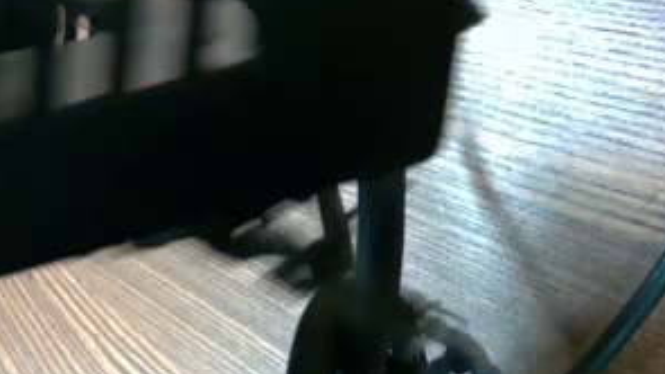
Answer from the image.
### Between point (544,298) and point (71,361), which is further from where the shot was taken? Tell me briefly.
point (71,361)

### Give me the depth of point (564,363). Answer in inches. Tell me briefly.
7.4 inches, roughly.

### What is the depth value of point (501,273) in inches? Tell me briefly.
Maybe 8.1 inches.

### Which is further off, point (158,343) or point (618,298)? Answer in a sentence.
Point (158,343) is the farther one.

